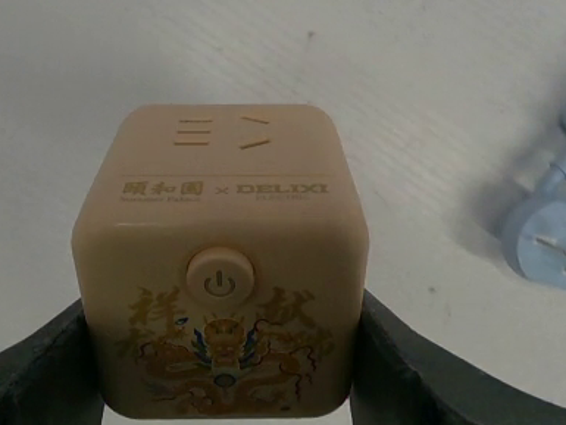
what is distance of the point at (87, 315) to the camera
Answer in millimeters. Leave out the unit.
110
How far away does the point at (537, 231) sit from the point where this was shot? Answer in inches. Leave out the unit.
8.5
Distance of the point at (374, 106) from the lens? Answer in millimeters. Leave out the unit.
248
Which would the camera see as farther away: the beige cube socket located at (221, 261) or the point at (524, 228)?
point at (524, 228)
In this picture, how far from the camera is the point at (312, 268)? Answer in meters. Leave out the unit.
0.105
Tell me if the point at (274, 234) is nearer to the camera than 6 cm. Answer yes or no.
no
